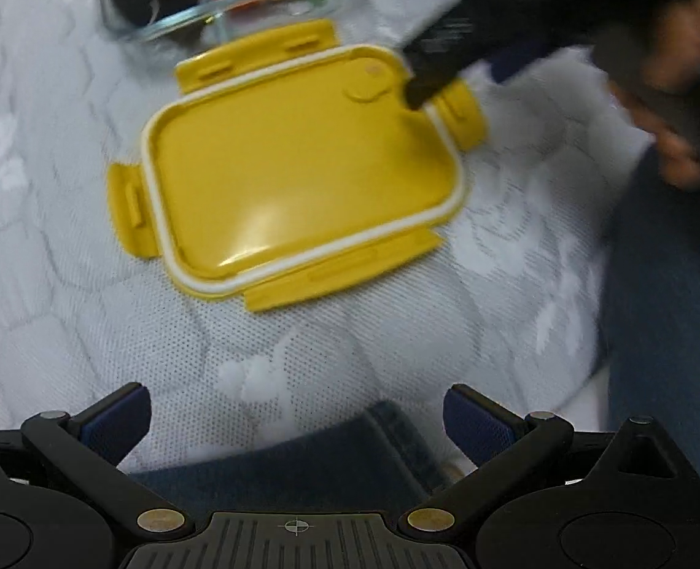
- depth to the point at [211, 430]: 226 millimetres
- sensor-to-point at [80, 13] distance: 291 millimetres
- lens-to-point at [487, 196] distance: 268 millimetres
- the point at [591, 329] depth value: 254 millimetres
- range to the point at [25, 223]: 245 millimetres
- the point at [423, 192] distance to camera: 262 millimetres
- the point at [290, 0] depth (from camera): 298 millimetres
